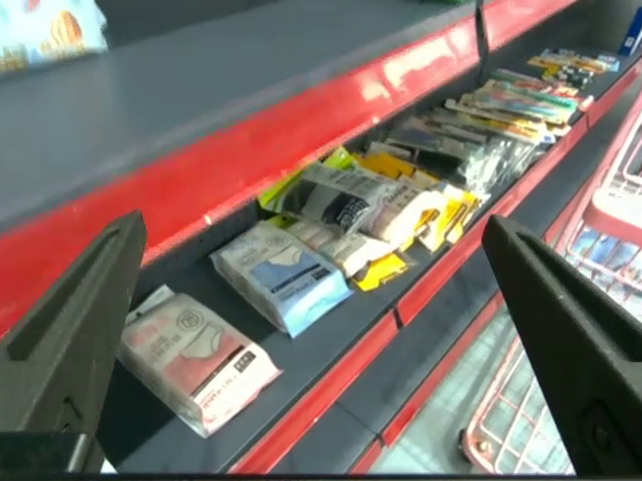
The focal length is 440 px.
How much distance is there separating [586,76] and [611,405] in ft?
4.694

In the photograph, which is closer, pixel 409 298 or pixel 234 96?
pixel 234 96

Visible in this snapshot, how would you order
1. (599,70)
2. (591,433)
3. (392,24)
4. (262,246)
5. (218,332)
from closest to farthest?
(591,433)
(392,24)
(218,332)
(262,246)
(599,70)

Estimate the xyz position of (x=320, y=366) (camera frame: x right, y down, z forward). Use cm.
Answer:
(-0.2, 16.9, 59.2)

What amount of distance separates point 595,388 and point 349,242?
0.609m

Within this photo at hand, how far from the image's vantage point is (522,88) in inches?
46.28

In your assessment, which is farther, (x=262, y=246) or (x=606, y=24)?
(x=606, y=24)

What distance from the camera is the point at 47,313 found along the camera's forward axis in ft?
0.290

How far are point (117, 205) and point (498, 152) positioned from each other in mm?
842

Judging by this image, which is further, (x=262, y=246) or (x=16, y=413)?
(x=262, y=246)

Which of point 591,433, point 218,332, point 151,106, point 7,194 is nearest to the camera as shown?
point 591,433

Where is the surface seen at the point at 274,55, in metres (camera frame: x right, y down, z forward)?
(-0.032, -0.124, 0.298)

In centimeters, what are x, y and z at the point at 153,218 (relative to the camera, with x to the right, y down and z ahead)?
(-8.3, -1.1, 21.3)

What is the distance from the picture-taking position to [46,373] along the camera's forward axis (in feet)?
0.245

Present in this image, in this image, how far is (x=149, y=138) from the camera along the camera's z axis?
21.4 cm

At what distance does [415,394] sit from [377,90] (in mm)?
804

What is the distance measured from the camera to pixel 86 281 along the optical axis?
0.099 meters

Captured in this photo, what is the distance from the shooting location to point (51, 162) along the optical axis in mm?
198

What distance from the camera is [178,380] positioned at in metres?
0.514

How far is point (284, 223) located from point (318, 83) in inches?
18.99

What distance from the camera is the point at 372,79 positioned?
1.027ft

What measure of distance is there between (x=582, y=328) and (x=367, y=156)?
0.803 metres

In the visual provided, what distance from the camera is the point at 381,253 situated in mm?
710
